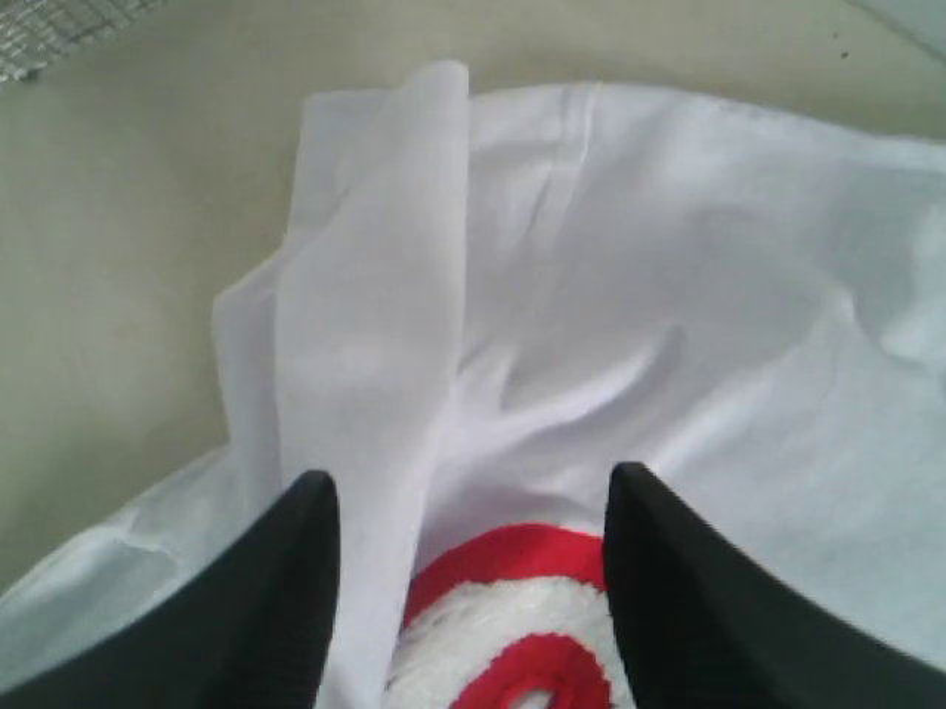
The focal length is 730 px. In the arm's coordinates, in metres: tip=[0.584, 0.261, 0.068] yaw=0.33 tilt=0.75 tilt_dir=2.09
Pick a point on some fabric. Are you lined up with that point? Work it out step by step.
Fabric: pixel (526, 288)
Where the gripper would land if lowered vertically: (507, 551)
Offset right in the picture ≈ 0.006 m
Offset up in the picture ≈ 0.067 m
Picture right, in the arm's axes = (cos(yaw), sin(yaw)) = (cos(0.33), sin(0.33)) = (0.946, 0.324)
Picture up, in the arm's axes = (-sin(yaw), cos(yaw)) = (-0.324, 0.946)
Move = offset right × picture right + offset up × picture up = 0.006 × (0.946, 0.324) + 0.067 × (-0.324, 0.946) = (-0.016, 0.065) m
New position = tip + move = (0.584, 0.261) + (-0.016, 0.065) = (0.568, 0.326) m
Length of the move = √((-0.016)² + 0.065²) = 0.067 m
Lined up (within 0.02 m)? 0.067 ≥ 0.02, so no
